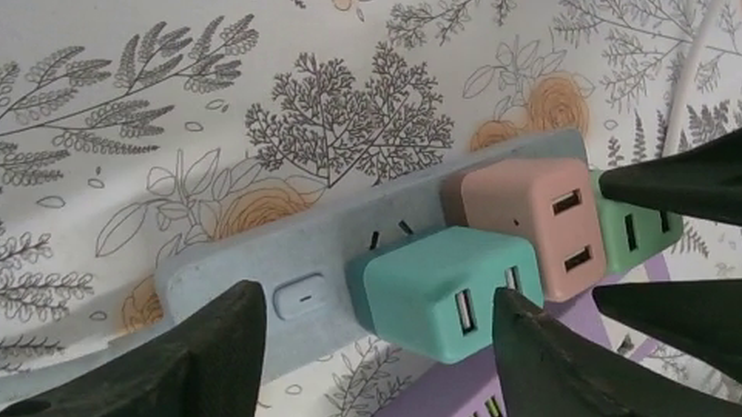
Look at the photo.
What distance along the pointing axis separates the jaws from the teal plug located at <420, 289>? Tell me briefly. -> 0.9 centimetres along the approach axis.
Is the robot's tool lined up with the socket strip located at <296, 257>, allowing 2 centimetres of error? (Y/N) -> N.
With respect to the gripper, is the teal plug located at <420, 289> located on the left or on the right? Tell me briefly. -> The teal plug located at <420, 289>? right.
